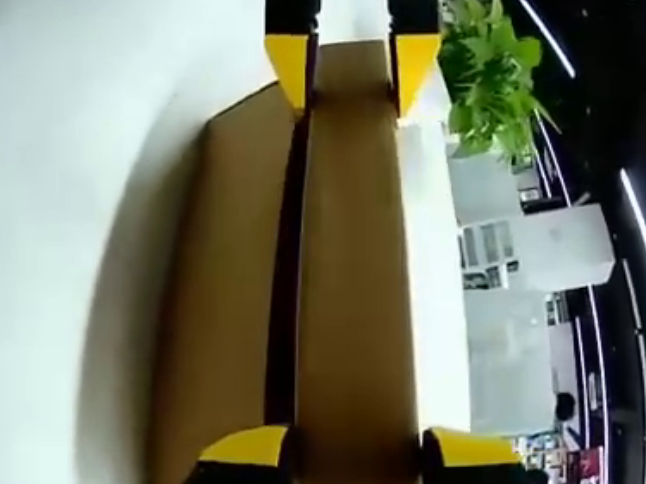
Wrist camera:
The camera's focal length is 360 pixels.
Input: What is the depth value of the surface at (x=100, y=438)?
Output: ~143 millimeters
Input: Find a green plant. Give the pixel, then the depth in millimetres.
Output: (x=493, y=71), 564 millimeters
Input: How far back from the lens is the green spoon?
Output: can't see any green spoon
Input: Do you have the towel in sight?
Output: no
